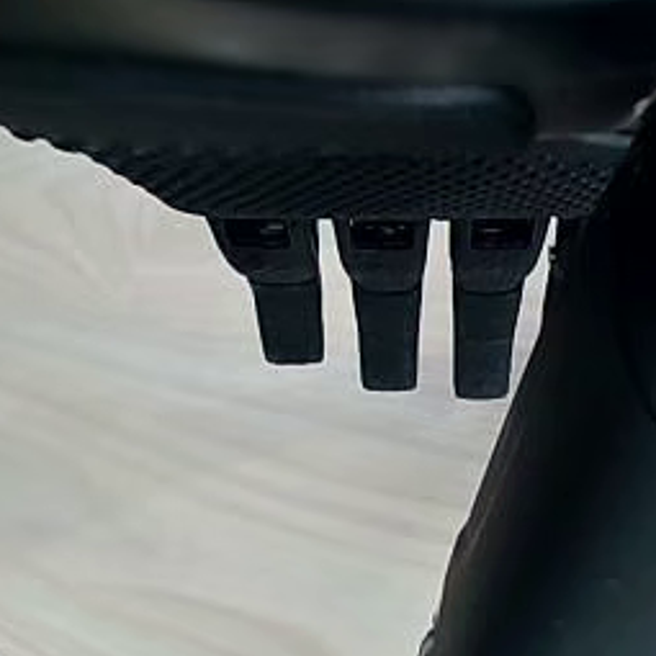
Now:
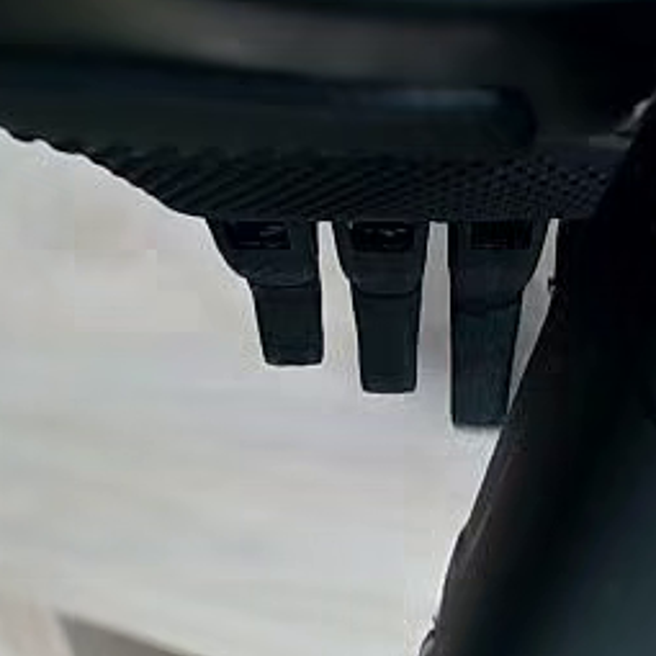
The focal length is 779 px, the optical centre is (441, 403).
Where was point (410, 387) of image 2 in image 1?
on the gripper
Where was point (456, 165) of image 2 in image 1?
on the gripper
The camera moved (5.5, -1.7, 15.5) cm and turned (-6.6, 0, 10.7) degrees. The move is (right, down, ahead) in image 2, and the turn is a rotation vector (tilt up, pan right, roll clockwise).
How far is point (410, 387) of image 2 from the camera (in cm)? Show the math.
In image 1: it moves with the camera, so can't triangulate
Estimated depth ≈ 18.1 cm
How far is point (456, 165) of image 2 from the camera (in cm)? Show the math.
In image 1: it moves with the camera, so can't triangulate
Estimated depth ≈ 8.1 cm
